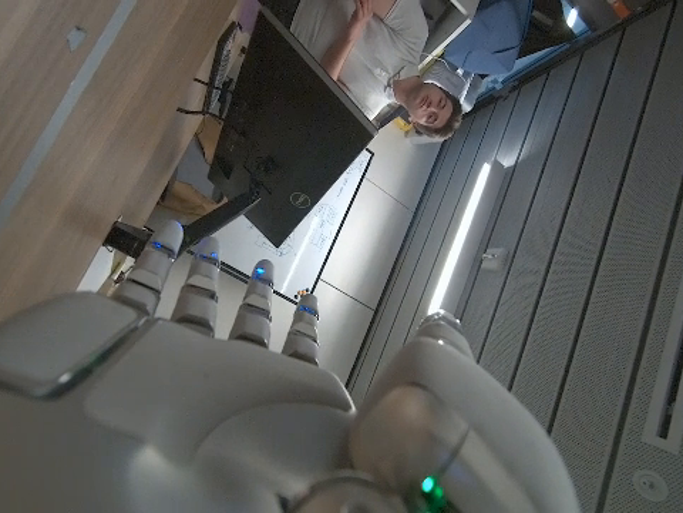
[request] Which lies at the greater depth: the spot at pixel 505,201 or the spot at pixel 121,231?
[reply] spot at pixel 505,201
[request] If I'm looking through this camera, how far away is the spot at pixel 534,24? Use metres. Number only.
[reply] 2.02
[request] Check if the spot at pixel 258,137 is closer to camera than the spot at pixel 410,281. Yes or no?
[reply] yes
[request] What's the depth of the spot at pixel 549,90 in this frame? Use metres. Number only.
[reply] 2.10
[request] How distant is the spot at pixel 342,255 from the spot at pixel 410,281? Use metres. Number only.
[reply] 0.54
[request] Guess how far the spot at pixel 342,255 is from the lens. Use metres. Number only.
[reply] 2.47
[request] Estimate how far the spot at pixel 121,231 lies from the spot at pixel 549,90 in the physical scene. Use metres. Number only.
[reply] 2.46
